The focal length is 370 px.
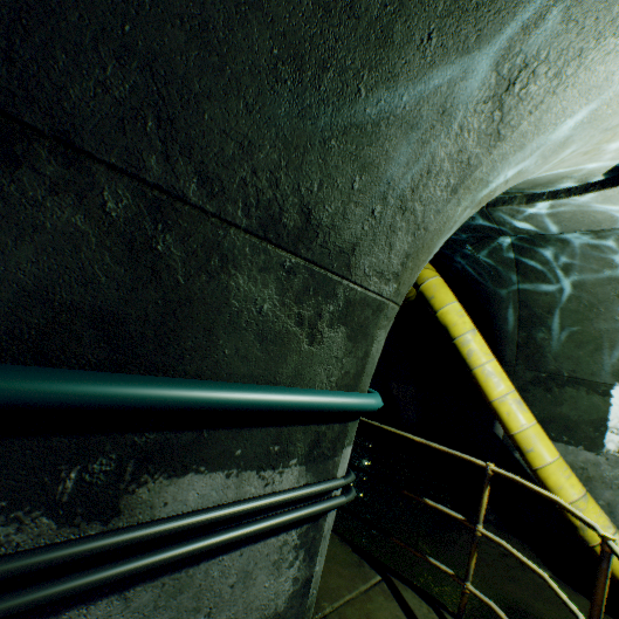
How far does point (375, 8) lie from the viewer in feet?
4.11

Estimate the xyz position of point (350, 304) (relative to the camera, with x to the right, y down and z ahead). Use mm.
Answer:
(218, -18, 1938)

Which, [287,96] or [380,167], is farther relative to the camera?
[380,167]

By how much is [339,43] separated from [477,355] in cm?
466

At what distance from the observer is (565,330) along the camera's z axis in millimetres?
5180

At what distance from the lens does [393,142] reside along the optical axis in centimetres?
162

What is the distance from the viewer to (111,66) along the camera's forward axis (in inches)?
38.8

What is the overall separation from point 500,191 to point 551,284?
3.41 metres

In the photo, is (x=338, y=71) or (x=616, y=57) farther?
(x=616, y=57)

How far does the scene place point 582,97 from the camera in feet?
6.25

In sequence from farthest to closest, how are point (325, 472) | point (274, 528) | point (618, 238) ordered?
point (618, 238), point (325, 472), point (274, 528)

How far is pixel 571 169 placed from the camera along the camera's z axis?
295 centimetres

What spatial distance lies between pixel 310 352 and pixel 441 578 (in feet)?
16.3

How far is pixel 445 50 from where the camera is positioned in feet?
4.79

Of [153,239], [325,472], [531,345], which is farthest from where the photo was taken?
[531,345]

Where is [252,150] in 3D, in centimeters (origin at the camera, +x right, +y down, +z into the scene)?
(-19, -52, 129)

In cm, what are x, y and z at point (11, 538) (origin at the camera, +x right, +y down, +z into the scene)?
(-83, 64, 105)

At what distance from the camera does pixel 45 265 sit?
40.0 inches

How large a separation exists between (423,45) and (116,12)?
40.0 inches

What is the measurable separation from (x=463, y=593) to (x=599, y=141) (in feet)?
11.4

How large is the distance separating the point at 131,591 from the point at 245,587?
610 mm

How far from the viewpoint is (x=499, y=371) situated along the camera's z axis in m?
4.97

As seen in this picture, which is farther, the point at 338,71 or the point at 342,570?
the point at 342,570
